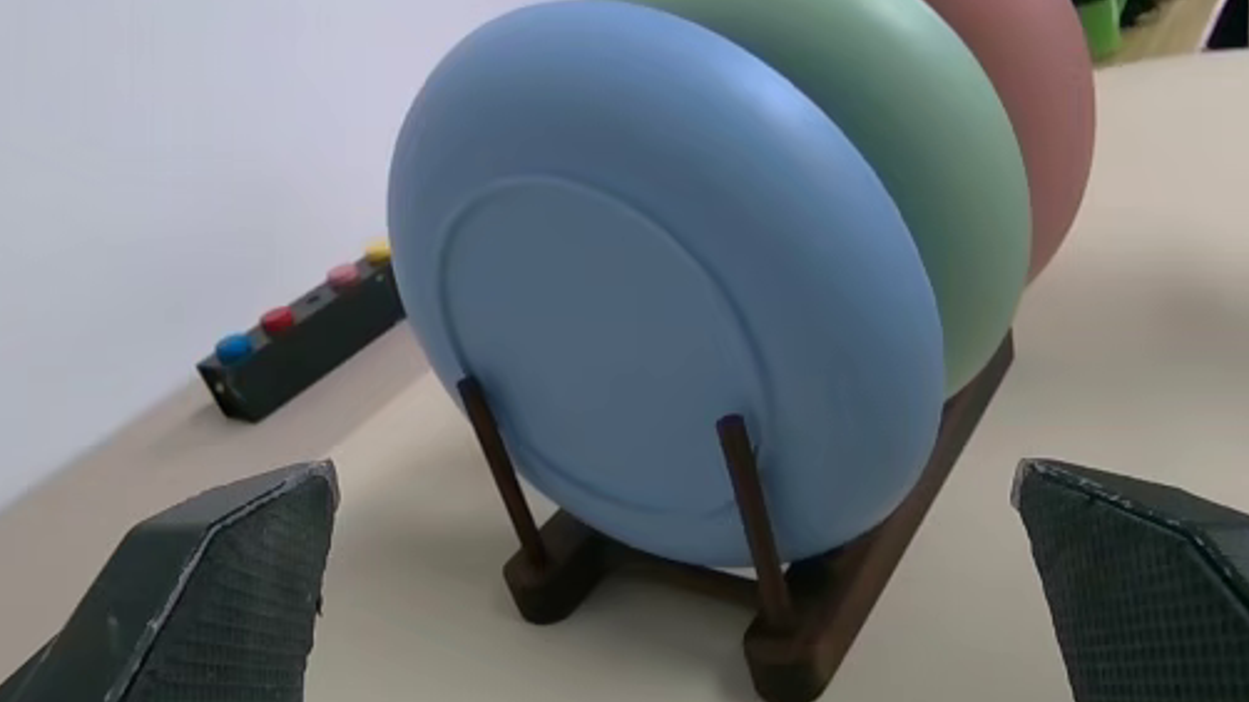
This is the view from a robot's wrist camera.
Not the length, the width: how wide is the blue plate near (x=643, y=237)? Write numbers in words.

Seventeen centimetres

